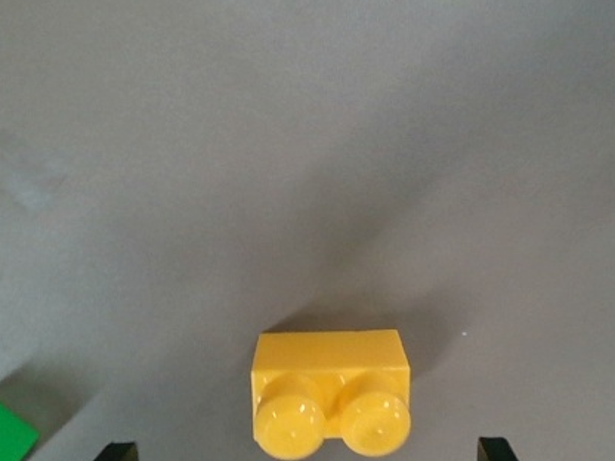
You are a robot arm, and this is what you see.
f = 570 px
the depth at pixel (334,53)? In millimeters, please. Roughly is fine. Digits only.
230
For this image, determine the depth of pixel (561,225). In millimeters, please. Roughly is fine. Digits only.
247
Distance from camera to pixel (241,164): does it exceed 99 mm?
yep
If I drew a straight line from pixel (8,45) to pixel (602,138), how long would it be? In millimeters, please. Roughly is fine. Digits only.
245
What is the depth value of pixel (602,138)? In millimeters, please. Roughly is fine. Digits only.
238
How far is pixel (334,53) away from pixel (241,164)? In millimeters, please. Roughly is fine. Digits only.
59
distance camera pixel (354,424)
In millimeters, please. Roughly is fine. Digits only.
208
